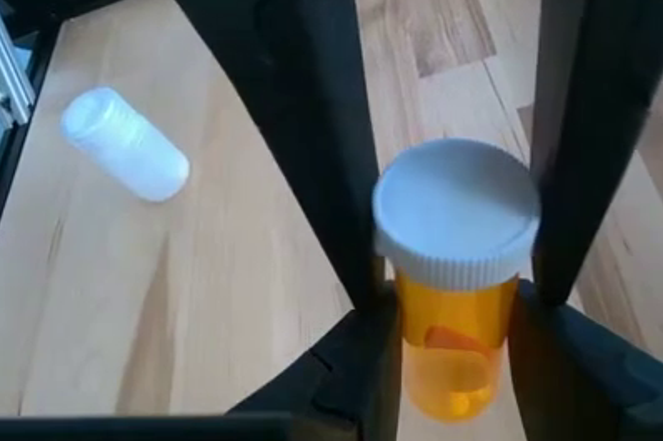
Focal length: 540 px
- A guess about which side of the white bottle at (x=109, y=132) the orange medicine bottle at (x=457, y=207) is on turned out correct. Which side was guessed, left or right?
(1) right
(2) left
- 1
- As the camera sees it, on which side, right or left, is the white bottle at (x=109, y=132) free to be touched without a sideways swipe also catching the orange medicine bottle at (x=457, y=207)?
(1) left
(2) right
- 1
- If a ripple spread out evenly in all directions from the camera, which object would it pass first, the orange medicine bottle at (x=457, y=207) or the white bottle at (x=109, y=132)?
(1) the orange medicine bottle
(2) the white bottle
- 1
- If someone viewed this photo upside down, would the white bottle at (x=109, y=132) look higher than the orange medicine bottle at (x=457, y=207) to them?
(1) no
(2) yes
- 1
